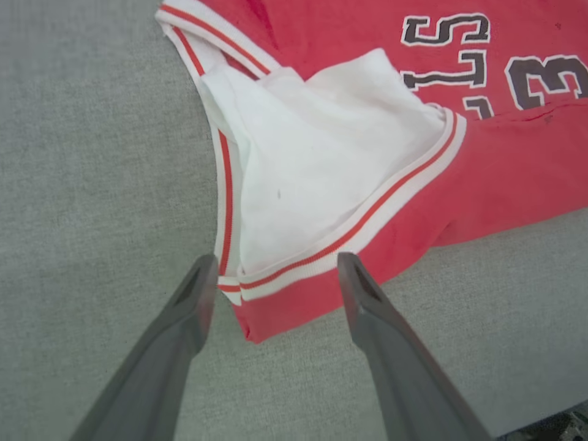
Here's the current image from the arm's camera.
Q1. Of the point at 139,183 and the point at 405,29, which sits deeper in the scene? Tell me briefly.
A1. Looks like the point at 405,29.

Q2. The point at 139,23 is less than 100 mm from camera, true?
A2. No

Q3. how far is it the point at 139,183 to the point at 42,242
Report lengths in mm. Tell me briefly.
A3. Around 59 mm, point to point.

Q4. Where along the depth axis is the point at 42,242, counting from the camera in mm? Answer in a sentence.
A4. It's about 150 mm away.

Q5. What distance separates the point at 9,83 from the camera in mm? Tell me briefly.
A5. Somewhere near 160 mm.

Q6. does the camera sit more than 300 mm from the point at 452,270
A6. No

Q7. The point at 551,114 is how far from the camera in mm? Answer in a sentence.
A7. I'd say 200 mm.

